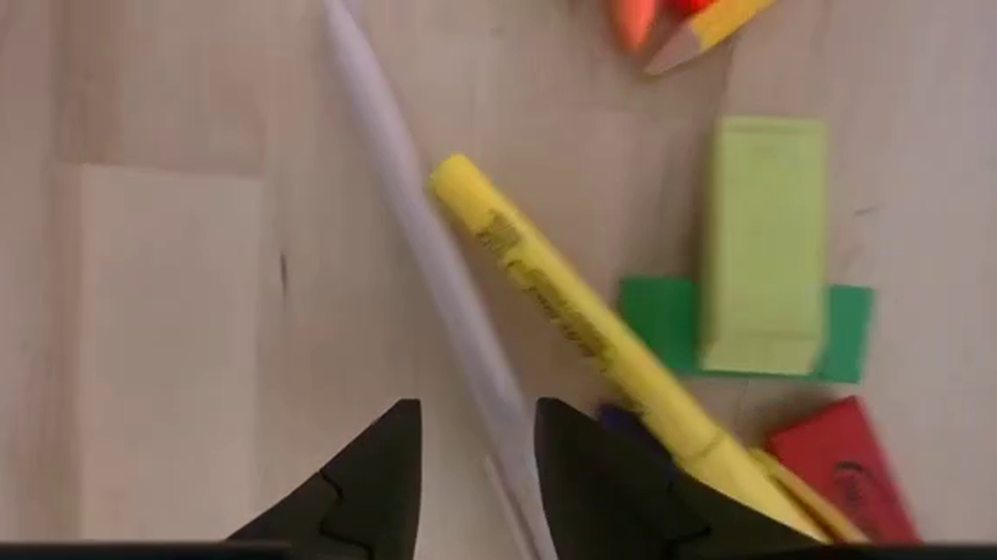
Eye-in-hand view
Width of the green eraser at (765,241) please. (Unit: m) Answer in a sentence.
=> For the green eraser at (765,241), the width is 0.022 m.
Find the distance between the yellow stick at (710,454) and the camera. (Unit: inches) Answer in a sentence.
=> Looking through the camera, the yellow stick at (710,454) is about 4.3 in away.
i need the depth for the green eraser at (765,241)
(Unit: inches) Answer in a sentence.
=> The camera is separated from the green eraser at (765,241) by 4.4 in.
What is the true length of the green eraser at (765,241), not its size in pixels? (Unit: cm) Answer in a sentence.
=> End to end, the green eraser at (765,241) spans about 4.9 cm.
